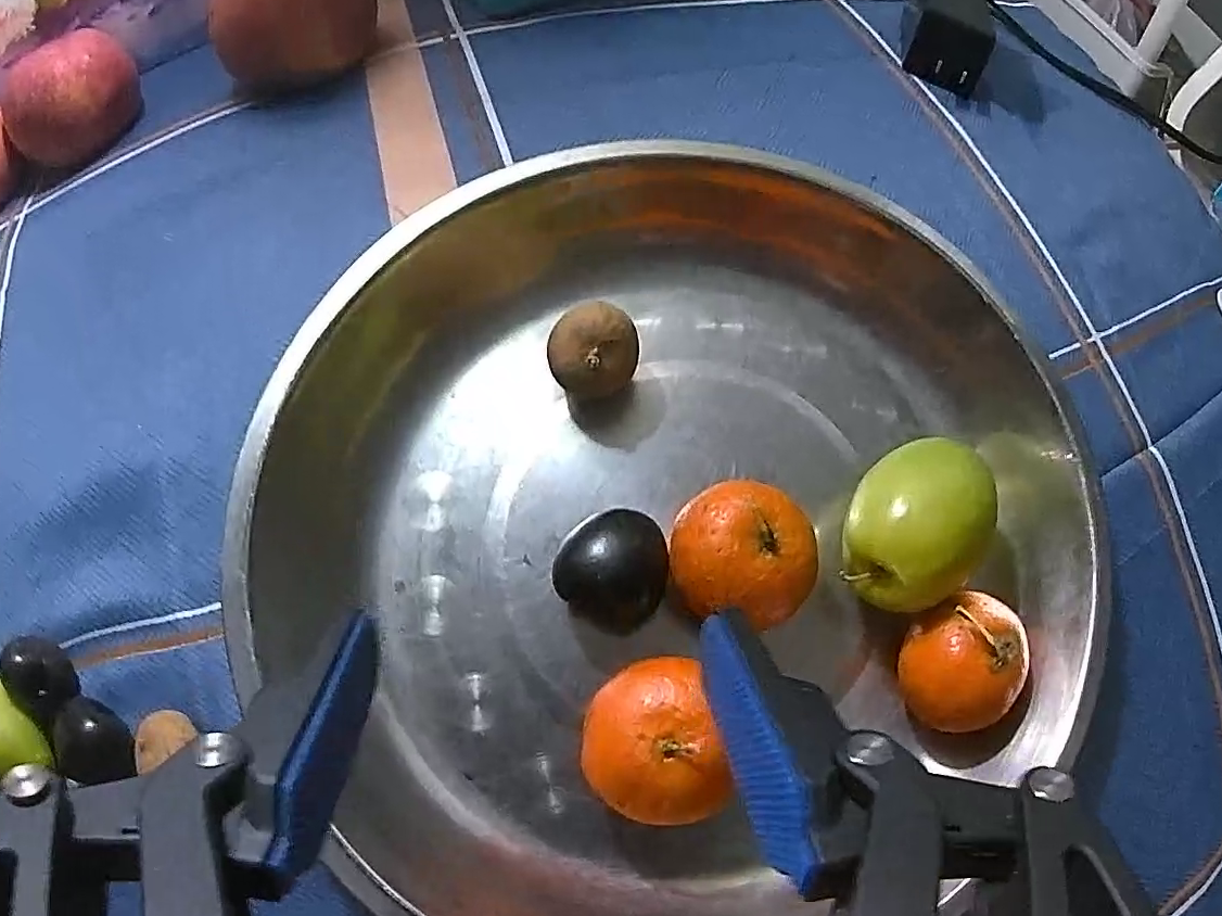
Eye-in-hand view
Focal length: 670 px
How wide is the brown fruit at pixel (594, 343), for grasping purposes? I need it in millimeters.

25 millimeters

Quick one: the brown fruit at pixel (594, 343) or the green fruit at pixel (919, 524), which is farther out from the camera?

The brown fruit

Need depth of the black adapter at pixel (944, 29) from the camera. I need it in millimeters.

212 millimeters

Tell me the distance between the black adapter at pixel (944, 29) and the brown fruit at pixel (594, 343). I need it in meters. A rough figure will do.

0.24 meters

